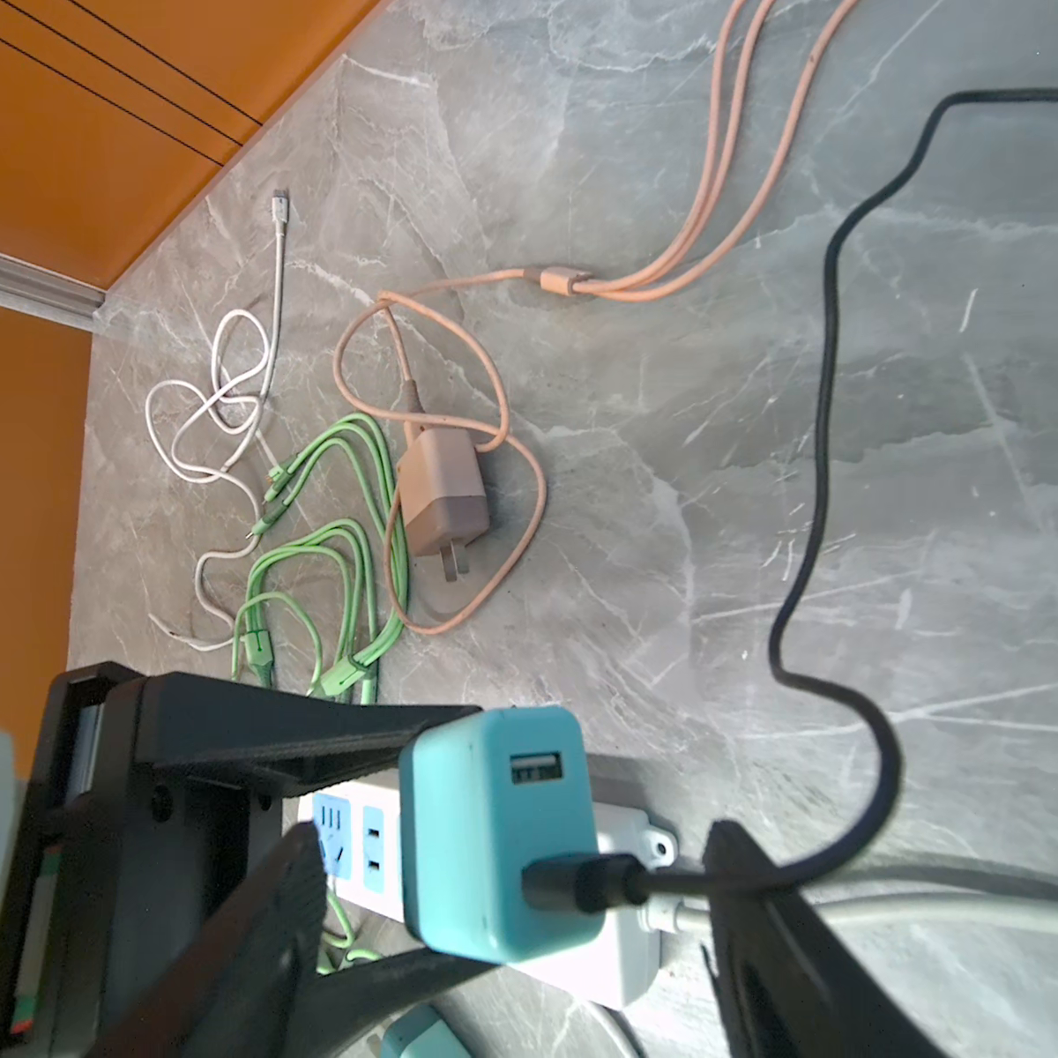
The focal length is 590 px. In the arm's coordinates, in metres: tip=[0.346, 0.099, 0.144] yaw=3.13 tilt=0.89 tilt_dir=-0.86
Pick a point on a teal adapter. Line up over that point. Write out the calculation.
Teal adapter: at (494, 780)
Going straight down, the gripper lands at: (605, 814)
Offset right in the picture ≈ -0.013 m
Offset up in the picture ≈ 0.007 m
Picture right, in the arm's axes = (cos(yaw), sin(yaw)) = (cos(3.13), sin(3.13)) = (-1.000, 0.012)
Picture up, in the arm's axes = (-sin(yaw), cos(yaw)) = (-0.012, -1.000)
Move = offset right · picture right + offset up · picture up = -0.013 · (-1.000, 0.012) + 0.007 · (-0.012, -1.000) = (0.013, -0.007) m
New position = tip + move = (0.346, 0.099) + (0.013, -0.007) = (0.359, 0.092) m
Distance to move = √(0.013² + (-0.007)²) = 0.015 m
Lined up already (within 0.02 m)? 0.015 < 0.02, so yes
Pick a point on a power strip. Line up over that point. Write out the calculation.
Power strip: at (606, 972)
Going straight down, the gripper lands at: (605, 814)
Offset right in the picture ≈ -0.047 m
Offset up in the picture ≈ -0.072 m
Picture right, in the arm's axes = (cos(yaw), sin(yaw)) = (cos(3.13), sin(3.13)) = (-1.000, 0.012)
Picture up, in the arm's axes = (-sin(yaw), cos(yaw)) = (-0.012, -1.000)
Move = offset right · picture right + offset up · picture up = -0.047 · (-1.000, 0.012) + (-0.072) · (-0.012, -1.000) = (0.048, 0.071) m
New position = tip + move = (0.346, 0.099) + (0.048, 0.071) = (0.394, 0.170) m
Distance to move = √(0.048² + 0.071²) = 0.086 m
Lined up already (within 0.02 m)? 0.086 ≥ 0.02, so no
